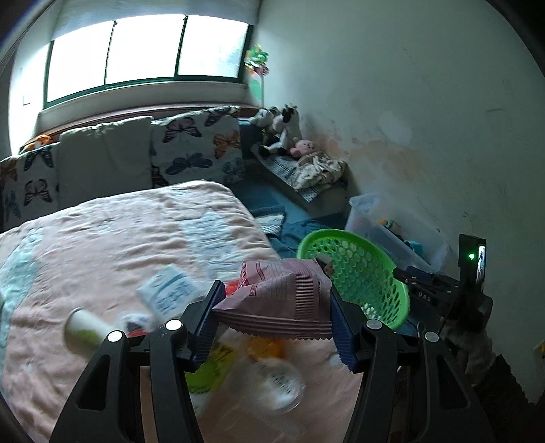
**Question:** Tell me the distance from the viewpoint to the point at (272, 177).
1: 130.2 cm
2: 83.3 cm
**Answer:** 1

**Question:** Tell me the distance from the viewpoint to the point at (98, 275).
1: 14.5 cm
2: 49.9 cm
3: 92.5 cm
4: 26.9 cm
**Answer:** 4

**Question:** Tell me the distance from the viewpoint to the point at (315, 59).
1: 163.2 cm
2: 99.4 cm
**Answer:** 2

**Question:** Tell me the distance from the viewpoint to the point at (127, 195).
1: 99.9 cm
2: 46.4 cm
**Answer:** 2

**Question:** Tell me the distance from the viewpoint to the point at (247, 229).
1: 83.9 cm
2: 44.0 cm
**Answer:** 2

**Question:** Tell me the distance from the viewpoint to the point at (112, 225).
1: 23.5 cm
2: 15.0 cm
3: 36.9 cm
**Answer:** 3

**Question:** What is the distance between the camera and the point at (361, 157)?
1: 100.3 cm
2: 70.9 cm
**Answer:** 1

